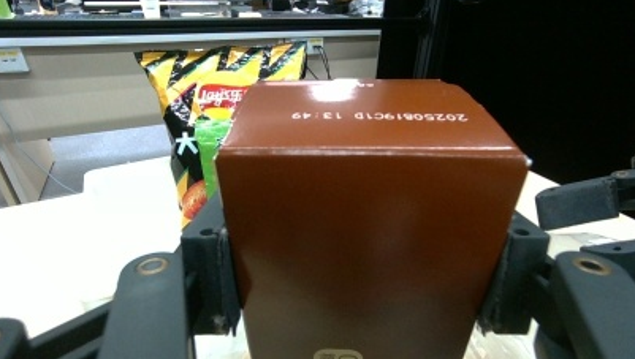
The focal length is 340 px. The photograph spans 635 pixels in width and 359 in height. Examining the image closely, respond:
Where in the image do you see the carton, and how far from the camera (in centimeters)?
(372, 223), 6.1 centimeters

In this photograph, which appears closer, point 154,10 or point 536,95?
point 536,95

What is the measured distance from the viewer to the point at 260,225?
0.201 feet

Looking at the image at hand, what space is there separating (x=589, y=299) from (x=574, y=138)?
4.206ft

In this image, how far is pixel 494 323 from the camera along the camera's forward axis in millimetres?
70

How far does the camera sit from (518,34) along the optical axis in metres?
1.12

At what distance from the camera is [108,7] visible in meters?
1.55

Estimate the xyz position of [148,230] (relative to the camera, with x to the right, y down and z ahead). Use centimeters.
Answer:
(-19.8, 5.9, 40.1)

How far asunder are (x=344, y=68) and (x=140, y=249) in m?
1.62

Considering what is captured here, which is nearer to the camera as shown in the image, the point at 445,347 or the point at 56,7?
the point at 445,347

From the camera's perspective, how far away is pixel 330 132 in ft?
0.19

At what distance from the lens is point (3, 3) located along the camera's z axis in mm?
1284

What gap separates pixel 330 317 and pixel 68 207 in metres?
0.49

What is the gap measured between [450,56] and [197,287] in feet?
4.91

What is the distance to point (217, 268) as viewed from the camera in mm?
70

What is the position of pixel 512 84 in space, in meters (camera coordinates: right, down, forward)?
(0.681, -0.332, 1.187)

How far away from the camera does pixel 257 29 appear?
42.49 inches

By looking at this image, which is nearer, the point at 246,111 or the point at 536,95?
the point at 246,111
